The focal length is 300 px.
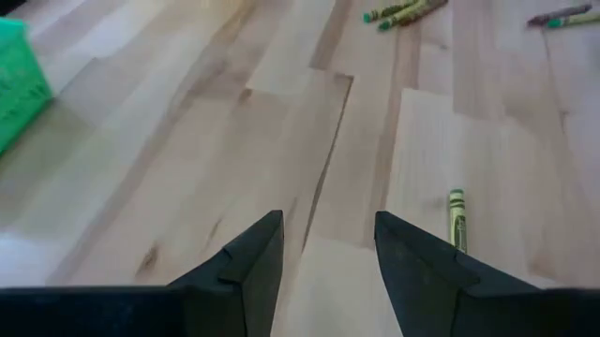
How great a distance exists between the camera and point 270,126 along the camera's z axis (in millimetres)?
235

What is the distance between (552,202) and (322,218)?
158mm

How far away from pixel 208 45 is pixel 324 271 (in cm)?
23.7

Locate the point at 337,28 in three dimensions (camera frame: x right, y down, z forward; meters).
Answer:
(0.035, -0.148, 0.313)

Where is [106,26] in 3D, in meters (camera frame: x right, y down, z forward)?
(-0.198, -0.146, 0.303)

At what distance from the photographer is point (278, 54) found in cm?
28.6

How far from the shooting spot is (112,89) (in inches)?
9.96

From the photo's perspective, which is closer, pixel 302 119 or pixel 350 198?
pixel 350 198

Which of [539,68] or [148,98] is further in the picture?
[539,68]

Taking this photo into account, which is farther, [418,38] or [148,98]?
[418,38]

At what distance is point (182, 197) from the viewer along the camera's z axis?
0.20m

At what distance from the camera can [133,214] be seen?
0.625ft

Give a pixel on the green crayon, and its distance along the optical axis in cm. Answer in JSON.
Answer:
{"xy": [456, 220], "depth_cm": 18.9}

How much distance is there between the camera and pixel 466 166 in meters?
0.22

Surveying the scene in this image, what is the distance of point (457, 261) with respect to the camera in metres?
0.07

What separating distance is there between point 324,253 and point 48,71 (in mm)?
285

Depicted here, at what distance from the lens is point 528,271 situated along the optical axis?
0.18 m

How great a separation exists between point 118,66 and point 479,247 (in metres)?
0.32
